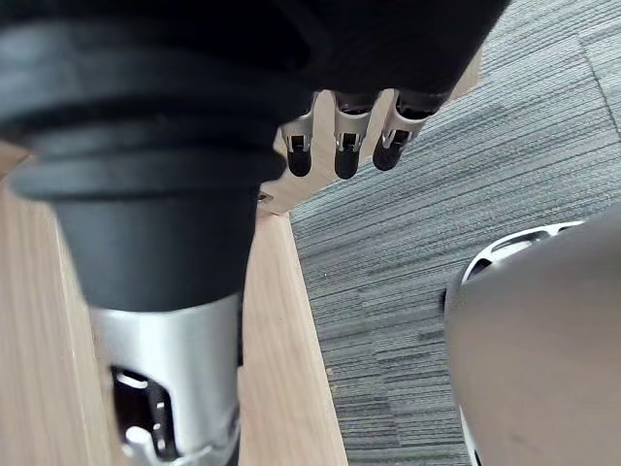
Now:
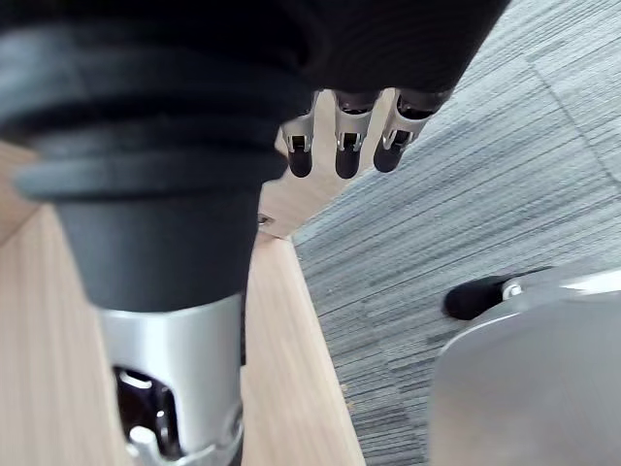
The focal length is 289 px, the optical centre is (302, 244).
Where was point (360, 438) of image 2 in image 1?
[340, 420]
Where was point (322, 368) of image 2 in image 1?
[310, 352]
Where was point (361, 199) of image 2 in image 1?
[369, 180]
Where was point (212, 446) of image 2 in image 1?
on the gripper
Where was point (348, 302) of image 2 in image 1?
[343, 288]
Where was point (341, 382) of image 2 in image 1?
[326, 367]
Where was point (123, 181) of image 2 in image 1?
on the gripper
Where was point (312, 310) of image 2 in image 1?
[305, 292]
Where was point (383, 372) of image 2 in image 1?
[370, 361]
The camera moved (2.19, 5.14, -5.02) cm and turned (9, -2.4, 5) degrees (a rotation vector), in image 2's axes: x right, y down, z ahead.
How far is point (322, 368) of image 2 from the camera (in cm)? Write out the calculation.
In image 1: (310, 352)
Lens distortion: small
Corrected for the turn = (310, 352) rotated by (-9, 2.4, -5) degrees = (335, 406)
Shift in y = 406 - 368 = 38 px
Pixels from centre = 406 - 244 = 162 px
Depth = (focal length * move down - pixels from centre * move ahead) / shift = (289 * 5.14 - 162 * (-5.02)) / 38 = (1485.46 - (-813.24)) / 38 = 2298.7 / 38 = 60.5 cm
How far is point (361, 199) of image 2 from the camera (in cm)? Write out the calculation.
In image 1: (369, 180)
Lens distortion: small
Corrected for the turn = (369, 180) rotated by (-9, 2.4, -5) degrees = (376, 220)
Shift in y = 220 - 199 = 21 px
Pixels from centre = 220 - 244 = -24 px
Depth = (focal length * move down - pixels from centre * move ahead) / shift = (289 * 5.14 - (-24) * (-5.02)) / 21 = (1485.46 - 120.48) / 21 = 1364.98 / 21 = 65.0 cm
